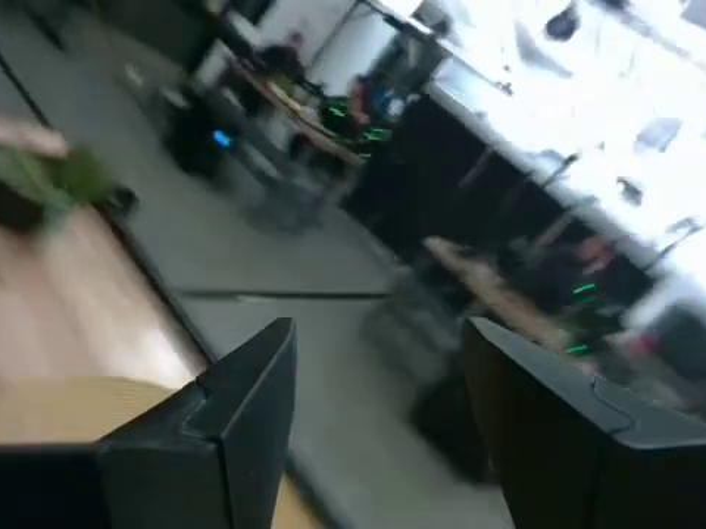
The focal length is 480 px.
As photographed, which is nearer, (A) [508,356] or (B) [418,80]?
(A) [508,356]

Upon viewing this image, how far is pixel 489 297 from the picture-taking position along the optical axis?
9.235 feet

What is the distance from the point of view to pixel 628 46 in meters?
3.553

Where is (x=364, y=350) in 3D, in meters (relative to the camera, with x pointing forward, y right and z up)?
(3.146, 0.070, -0.562)

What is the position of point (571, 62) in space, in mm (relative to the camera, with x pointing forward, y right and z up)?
(3936, 1796, 1664)

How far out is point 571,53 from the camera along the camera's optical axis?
3911mm

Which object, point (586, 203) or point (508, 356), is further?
point (586, 203)

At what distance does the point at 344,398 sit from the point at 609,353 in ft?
5.921

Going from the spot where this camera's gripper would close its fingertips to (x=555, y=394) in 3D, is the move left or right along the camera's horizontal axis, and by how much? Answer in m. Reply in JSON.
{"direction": "right", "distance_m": 0.021}

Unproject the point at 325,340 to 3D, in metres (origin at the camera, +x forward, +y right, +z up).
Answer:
(2.895, -0.166, -0.456)

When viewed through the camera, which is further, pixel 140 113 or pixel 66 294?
pixel 140 113

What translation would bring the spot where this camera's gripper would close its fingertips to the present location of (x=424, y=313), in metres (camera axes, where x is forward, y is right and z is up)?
(3.073, 0.461, -0.307)

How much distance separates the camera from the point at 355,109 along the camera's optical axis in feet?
12.452

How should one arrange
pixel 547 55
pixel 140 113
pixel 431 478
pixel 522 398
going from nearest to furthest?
pixel 522 398, pixel 431 478, pixel 140 113, pixel 547 55

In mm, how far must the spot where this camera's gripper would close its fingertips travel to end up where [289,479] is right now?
495

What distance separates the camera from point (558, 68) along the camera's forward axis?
4053 mm

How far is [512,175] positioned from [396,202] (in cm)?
120.0

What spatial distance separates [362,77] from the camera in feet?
13.923

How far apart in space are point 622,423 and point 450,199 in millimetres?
4869

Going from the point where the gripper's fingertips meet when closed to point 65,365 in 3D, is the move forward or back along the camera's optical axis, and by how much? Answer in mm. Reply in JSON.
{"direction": "forward", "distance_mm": 352}

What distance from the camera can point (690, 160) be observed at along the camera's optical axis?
337.7 cm

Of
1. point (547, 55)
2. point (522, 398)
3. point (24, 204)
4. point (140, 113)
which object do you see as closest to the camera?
point (522, 398)

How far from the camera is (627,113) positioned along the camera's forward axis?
143.94 inches

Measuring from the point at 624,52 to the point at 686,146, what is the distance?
0.841 meters

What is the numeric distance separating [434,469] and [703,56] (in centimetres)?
268.9

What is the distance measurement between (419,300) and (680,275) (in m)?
1.911

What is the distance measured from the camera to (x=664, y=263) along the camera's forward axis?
3.467 metres
